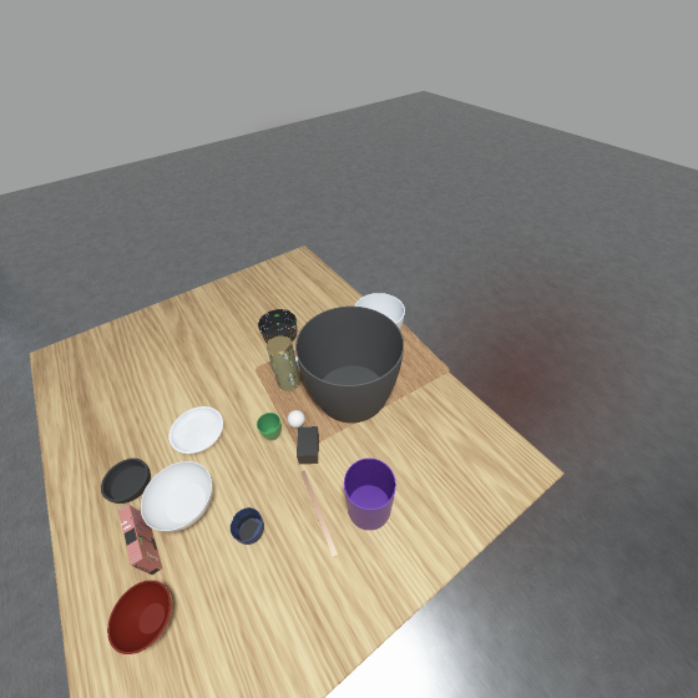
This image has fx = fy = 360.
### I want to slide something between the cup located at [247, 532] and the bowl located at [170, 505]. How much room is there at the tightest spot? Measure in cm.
5.3 cm

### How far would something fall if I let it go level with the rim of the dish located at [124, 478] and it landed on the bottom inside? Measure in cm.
2.0 cm

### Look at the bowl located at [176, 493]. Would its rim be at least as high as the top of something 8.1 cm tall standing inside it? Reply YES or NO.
NO

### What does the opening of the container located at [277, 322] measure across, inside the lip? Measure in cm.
9.3 cm

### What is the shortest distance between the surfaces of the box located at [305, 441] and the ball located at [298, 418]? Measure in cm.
1.4 cm

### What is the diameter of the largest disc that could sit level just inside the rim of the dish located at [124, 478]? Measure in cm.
7.4 cm

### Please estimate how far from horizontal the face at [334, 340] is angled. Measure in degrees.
81°

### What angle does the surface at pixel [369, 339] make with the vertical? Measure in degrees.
9°

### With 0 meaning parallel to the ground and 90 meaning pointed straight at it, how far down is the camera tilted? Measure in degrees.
48°

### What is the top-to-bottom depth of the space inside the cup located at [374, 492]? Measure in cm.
10.8 cm

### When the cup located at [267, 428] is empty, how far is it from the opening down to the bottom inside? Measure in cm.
4.5 cm

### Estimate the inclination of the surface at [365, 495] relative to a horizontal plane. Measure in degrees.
0°

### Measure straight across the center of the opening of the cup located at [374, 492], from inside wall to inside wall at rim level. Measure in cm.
7.8 cm

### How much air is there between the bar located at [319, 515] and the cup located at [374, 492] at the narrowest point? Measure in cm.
4.2 cm

